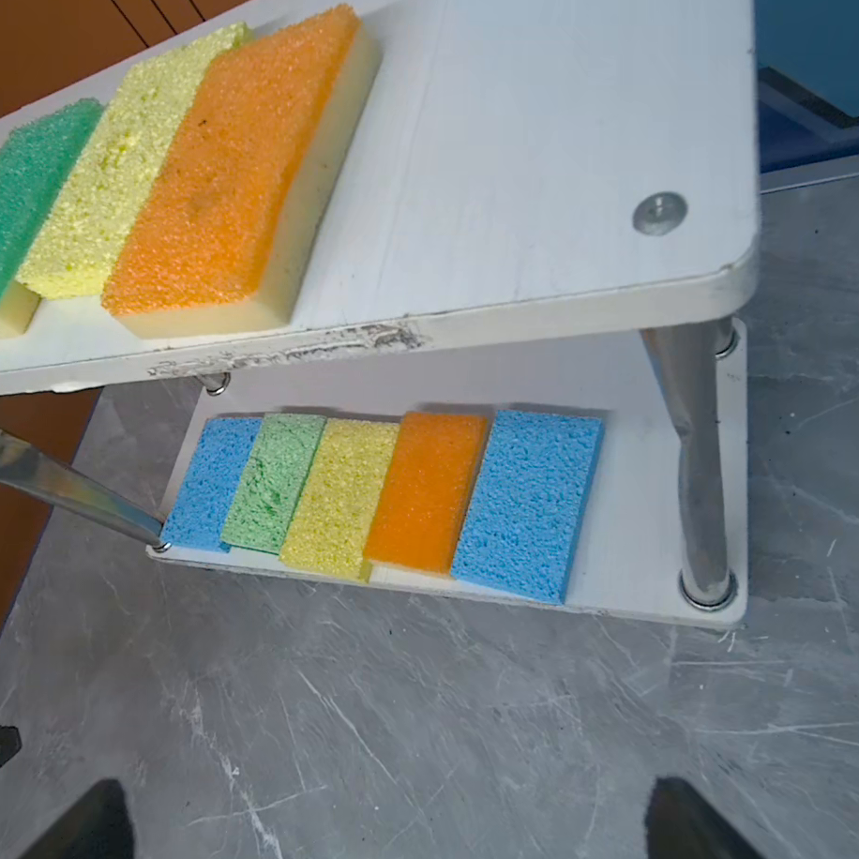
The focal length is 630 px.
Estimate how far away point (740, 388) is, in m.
0.408
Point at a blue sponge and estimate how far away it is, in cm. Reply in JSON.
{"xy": [523, 520], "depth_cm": 41.9}
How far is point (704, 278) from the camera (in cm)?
13.8
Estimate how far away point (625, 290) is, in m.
0.145
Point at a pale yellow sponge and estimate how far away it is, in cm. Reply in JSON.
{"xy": [324, 548], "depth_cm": 48.6}
